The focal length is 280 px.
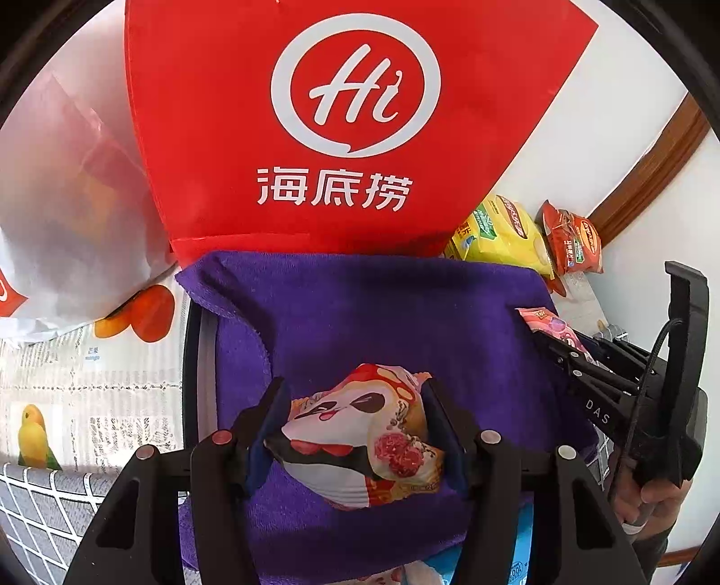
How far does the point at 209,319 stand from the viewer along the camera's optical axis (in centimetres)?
17.1

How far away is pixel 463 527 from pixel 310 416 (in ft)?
0.506

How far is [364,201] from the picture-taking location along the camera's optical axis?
0.167 metres

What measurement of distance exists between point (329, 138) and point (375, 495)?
6.11 inches

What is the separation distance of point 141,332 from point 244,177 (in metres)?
0.140

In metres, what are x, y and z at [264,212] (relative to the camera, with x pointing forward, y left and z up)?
(0.159, 0.056, 0.063)

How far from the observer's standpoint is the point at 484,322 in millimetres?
243

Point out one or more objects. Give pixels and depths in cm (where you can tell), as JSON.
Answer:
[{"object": "purple cloth", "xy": [383, 316], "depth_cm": 21.8}, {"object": "red paper bag", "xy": [315, 135], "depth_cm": 12.0}, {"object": "white plastic bag", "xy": [67, 203]}, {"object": "puffy panda snack packet", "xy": [360, 431], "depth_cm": 7.5}]

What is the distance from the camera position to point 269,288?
19.1 cm

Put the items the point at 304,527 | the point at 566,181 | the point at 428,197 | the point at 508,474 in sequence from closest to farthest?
1. the point at 508,474
2. the point at 304,527
3. the point at 428,197
4. the point at 566,181

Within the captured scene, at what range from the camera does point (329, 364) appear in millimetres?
190

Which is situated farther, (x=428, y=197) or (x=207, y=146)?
(x=428, y=197)

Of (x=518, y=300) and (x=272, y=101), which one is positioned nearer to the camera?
(x=272, y=101)

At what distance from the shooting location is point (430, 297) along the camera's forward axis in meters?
0.237

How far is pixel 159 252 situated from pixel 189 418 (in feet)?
0.440

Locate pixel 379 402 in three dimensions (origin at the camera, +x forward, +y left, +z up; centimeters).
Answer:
(8.3, -0.8, -2.8)

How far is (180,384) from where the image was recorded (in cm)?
16.0

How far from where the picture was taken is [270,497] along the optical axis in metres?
0.136
